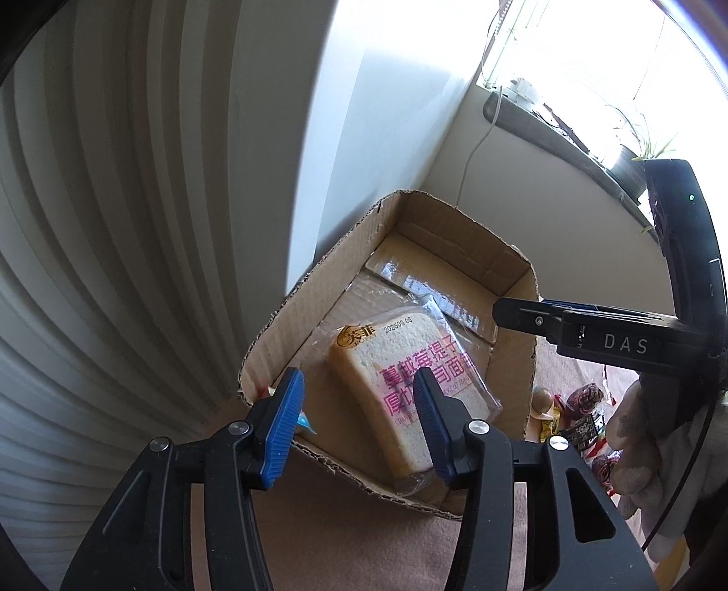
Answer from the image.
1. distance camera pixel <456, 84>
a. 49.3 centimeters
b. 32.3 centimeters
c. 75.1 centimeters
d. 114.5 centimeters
b
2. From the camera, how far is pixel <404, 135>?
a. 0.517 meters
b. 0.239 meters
b
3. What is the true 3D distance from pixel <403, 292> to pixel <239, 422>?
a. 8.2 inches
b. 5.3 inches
a
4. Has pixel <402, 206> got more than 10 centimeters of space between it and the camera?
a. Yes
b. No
a
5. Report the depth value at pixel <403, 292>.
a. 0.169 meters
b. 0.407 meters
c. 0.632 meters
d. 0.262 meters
d
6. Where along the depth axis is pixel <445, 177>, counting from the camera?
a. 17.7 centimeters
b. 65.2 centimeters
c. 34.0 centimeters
b
